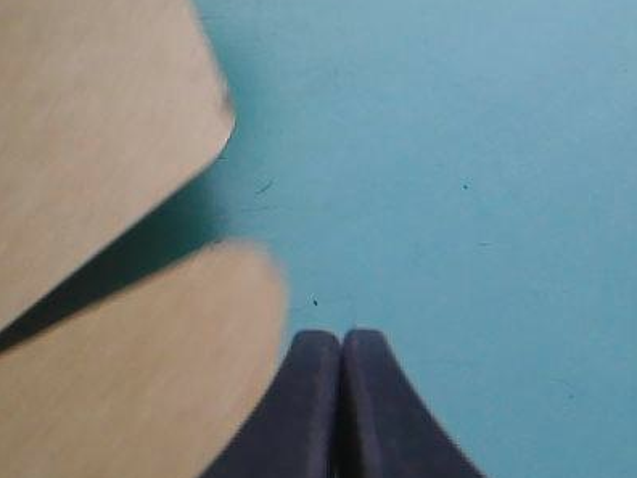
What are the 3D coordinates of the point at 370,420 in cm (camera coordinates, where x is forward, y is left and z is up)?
(9.3, -0.6, -2.1)

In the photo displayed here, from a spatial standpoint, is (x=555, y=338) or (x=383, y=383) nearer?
(x=383, y=383)

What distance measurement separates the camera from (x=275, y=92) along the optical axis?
34.6 centimetres

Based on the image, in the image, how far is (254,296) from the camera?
280 millimetres

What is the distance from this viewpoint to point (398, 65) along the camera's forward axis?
0.358 m

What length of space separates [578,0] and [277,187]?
0.618 ft

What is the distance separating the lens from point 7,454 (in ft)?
0.820

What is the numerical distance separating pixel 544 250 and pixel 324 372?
220 millimetres

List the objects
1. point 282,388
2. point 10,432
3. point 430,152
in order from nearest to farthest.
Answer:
point 282,388
point 10,432
point 430,152

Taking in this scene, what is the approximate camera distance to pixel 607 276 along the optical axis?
0.985 feet

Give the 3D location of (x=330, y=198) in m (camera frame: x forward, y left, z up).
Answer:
(0.316, -0.005, 0.016)

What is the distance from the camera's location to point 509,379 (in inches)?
10.90

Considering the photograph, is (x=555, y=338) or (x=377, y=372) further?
(x=555, y=338)

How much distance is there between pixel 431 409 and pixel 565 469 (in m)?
0.045

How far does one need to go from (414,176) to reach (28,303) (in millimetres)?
153

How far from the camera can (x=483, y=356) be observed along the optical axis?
281 millimetres

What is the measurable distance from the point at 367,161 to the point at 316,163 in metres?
0.021

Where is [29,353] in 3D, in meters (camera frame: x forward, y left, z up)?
(0.268, 0.095, -0.037)

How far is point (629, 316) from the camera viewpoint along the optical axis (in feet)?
0.955

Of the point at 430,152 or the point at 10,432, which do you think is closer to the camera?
the point at 10,432

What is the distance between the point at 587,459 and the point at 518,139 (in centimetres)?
13.5

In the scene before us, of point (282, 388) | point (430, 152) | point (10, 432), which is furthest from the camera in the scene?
point (430, 152)

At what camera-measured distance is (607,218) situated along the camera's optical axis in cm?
31.5
